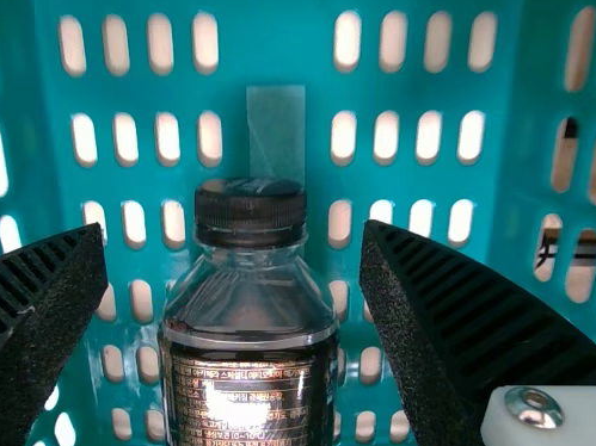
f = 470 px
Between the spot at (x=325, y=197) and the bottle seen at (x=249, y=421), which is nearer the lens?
The bottle seen at (x=249, y=421)
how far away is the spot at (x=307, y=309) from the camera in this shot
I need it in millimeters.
About 159 millimeters
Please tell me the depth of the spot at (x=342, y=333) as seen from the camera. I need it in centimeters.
About 22.9 centimeters
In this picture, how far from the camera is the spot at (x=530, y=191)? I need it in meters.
About 0.195 meters
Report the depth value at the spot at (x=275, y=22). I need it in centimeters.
About 19.1 centimeters
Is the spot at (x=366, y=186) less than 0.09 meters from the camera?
Nope
